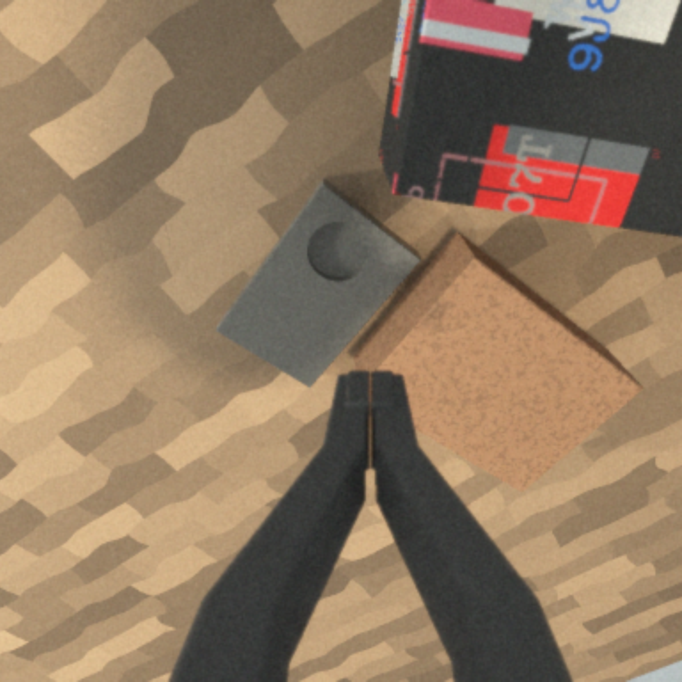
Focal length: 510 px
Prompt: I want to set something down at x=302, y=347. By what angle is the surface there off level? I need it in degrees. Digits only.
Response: 0

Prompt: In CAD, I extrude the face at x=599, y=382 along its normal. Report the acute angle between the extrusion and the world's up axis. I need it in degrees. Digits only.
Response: 0

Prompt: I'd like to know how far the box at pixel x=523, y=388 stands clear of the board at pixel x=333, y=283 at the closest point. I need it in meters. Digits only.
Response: 0.008

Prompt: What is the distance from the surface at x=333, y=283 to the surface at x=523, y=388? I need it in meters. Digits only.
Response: 0.096

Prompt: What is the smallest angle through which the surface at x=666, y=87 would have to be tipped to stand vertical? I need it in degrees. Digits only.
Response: 90

